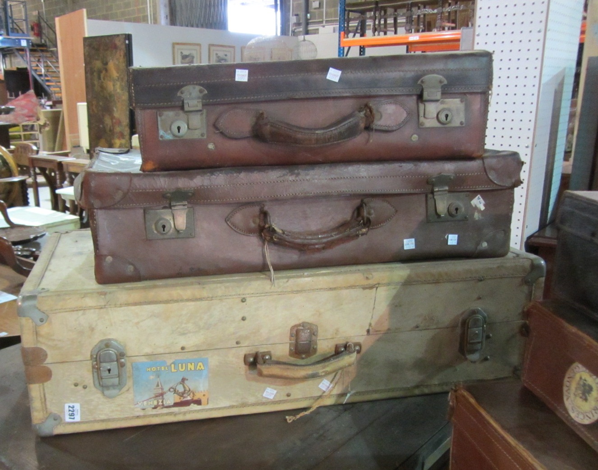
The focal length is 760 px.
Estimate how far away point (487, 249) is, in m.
1.200
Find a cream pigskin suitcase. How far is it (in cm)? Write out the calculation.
Pixel: (262, 338)
Endpoints: (22, 349), (521, 320)
Span in the image = √((521 − 22)² + (349 − 320)²) = 500 px
Physical span ≈ 74.1 cm
Depth = focal length × physical span / span in the image = 760 × 74.1 / 500 = 112.6 cm
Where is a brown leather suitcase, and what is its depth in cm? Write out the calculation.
Pixel: (293, 216)
Endpoints: (90, 222), (512, 204)
Span in the image = √((512 − 90)² + (222 − 204)²) = 422 px
Physical span ≈ 62.6 cm
Depth = focal length × physical span / span in the image = 760 × 62.6 / 422 = 112.7 cm
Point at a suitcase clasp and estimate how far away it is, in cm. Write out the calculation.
Pixel: (108, 367)
Endpoints: (107, 339), (111, 398)
Span in the image = √((111 − 107)² + (398 − 339)²) = 59 px
Physical span ≈ 8.4 cm
Depth = focal length × physical span / span in the image = 760 × 8.4 / 59 = 108.2 cm
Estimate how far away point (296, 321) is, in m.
1.130
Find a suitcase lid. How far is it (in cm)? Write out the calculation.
Pixel: (287, 179)
Endpoints: (75, 185), (520, 170)
Span in the image = √((520 − 75)² + (185 − 170)²) = 445 px
Physical span ≈ 65.4 cm
Depth = focal length × physical span / span in the image = 760 × 65.4 / 445 = 111.7 cm
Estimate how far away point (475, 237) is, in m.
1.190
